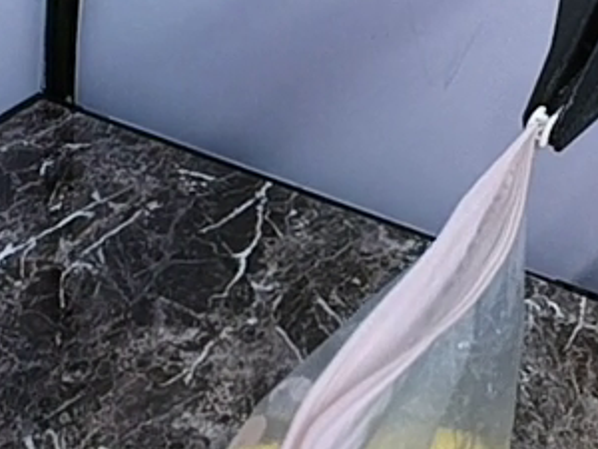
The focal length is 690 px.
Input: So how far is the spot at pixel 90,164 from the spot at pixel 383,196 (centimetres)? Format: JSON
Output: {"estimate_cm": 31.9}
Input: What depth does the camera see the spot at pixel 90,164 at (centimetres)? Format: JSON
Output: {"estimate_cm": 67.2}
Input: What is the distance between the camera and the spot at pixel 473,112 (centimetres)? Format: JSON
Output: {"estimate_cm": 67.6}
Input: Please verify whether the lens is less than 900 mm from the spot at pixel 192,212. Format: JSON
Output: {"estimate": true}
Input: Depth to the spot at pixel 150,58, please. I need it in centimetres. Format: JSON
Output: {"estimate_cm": 76.9}
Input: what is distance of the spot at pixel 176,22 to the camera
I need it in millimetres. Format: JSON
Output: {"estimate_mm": 735}
